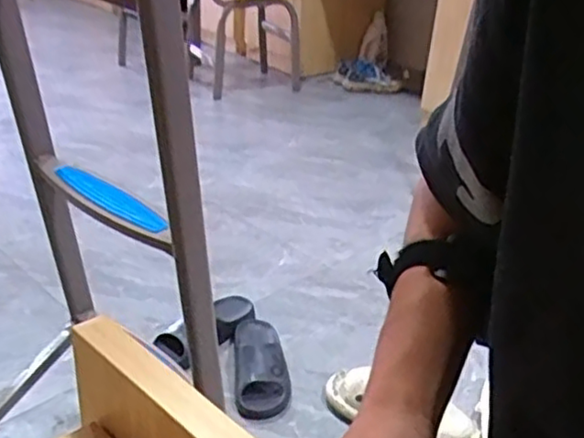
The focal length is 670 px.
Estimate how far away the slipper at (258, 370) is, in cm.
133.4
